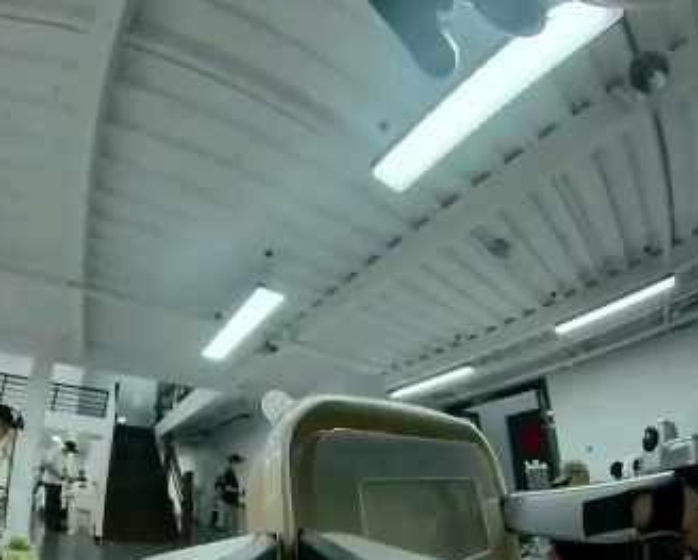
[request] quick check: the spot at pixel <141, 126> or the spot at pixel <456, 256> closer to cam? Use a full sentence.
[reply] Of the spot at pixel <141, 126> and the spot at pixel <456, 256>, the lower depth value goes to the spot at pixel <141, 126>.
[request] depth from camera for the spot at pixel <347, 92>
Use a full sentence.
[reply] From the lens, the spot at pixel <347, 92> is about 154 cm away.
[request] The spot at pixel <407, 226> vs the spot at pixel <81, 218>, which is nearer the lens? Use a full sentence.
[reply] Of the spot at pixel <407, 226> and the spot at pixel <81, 218>, the shallower in depth is the spot at pixel <81, 218>.
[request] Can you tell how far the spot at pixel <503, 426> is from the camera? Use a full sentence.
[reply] The scene depth at the spot at pixel <503, 426> is 575 cm.
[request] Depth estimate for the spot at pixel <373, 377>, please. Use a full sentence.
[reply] The distance between the lens and the spot at pixel <373, 377> is 446 cm.
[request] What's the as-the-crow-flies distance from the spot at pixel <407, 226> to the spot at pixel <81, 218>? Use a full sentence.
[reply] As the crow flies, the spot at pixel <407, 226> to the spot at pixel <81, 218> is 206 cm.
